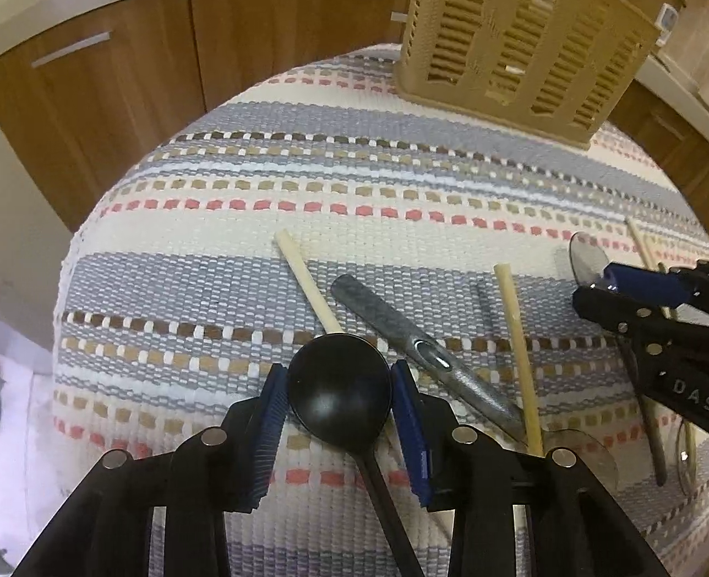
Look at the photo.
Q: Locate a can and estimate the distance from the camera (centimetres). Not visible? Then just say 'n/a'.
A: n/a
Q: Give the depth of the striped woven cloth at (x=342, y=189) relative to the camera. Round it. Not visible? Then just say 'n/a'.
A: 17 cm
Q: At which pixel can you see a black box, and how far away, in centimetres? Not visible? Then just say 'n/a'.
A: n/a
